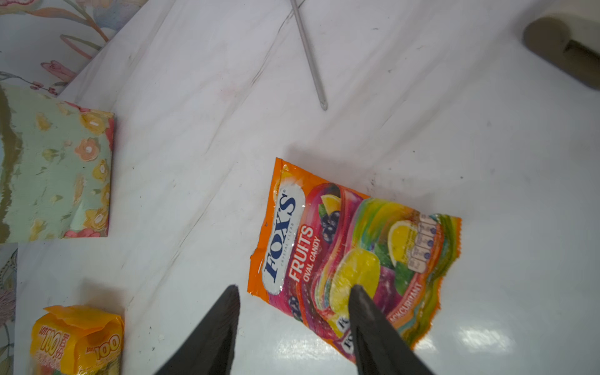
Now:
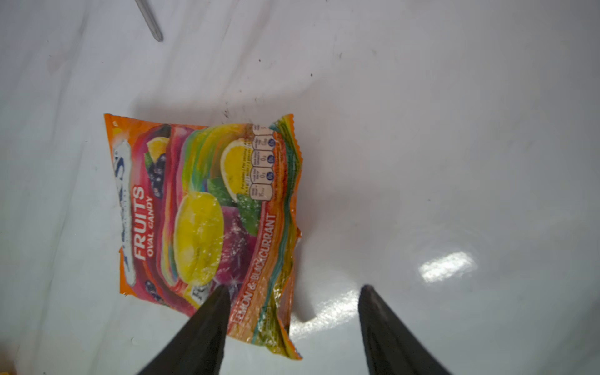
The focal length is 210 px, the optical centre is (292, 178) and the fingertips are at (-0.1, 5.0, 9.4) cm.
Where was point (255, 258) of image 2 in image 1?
[394, 311]
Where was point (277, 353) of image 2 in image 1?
out of view
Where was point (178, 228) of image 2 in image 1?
[340, 270]
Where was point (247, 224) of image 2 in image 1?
[398, 285]
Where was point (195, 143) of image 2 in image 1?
[367, 211]
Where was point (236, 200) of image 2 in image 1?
[394, 265]
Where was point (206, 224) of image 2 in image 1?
[364, 274]
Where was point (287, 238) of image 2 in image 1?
[423, 304]
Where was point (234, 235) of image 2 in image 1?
[385, 289]
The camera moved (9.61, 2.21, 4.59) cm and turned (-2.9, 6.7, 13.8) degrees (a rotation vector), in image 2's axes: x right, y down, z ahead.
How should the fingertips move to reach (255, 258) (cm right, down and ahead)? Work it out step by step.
Same point in image 1: (394, 311)
Lens distortion: small
Corrected for the turn = (394, 311) rotated by (2.9, -6.7, -13.8) degrees = (388, 267)
Shift in x = 388 - 255 = 133 px
Pixels from centre = 388 - 292 = 96 px
Depth = (focal length × move right - pixels from centre × move ahead) / shift = (210 × 9.61 - 96 × 4.59) / 133 = (2018.1 - 440.64) / 133 = 1577.46 / 133 = 11.9 cm
Right of the camera ≈ -2.1 cm
Down from the camera ≈ 4.3 cm
Offset = (right, down, depth) - fingertips = (-2.1, 4.3, 11.9) - (-0.1, 5.0, 9.4) = (-2.0, -0.7, 2.5) cm
Is that point where the fingertips would close? no
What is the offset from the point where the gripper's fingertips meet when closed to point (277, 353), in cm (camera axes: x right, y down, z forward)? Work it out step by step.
Same point in image 1: out of view, so can't triangulate
Estimated depth ≈ 12.4 cm
Right of the camera ≈ -0.8 cm
Down from the camera ≈ 9.7 cm
Offset = (right, down, depth) - fingertips = (-0.8, 9.7, 12.4) - (-0.1, 5.0, 9.4) = (-0.7, 4.7, 3.0) cm
Is that point where the fingertips would close? no
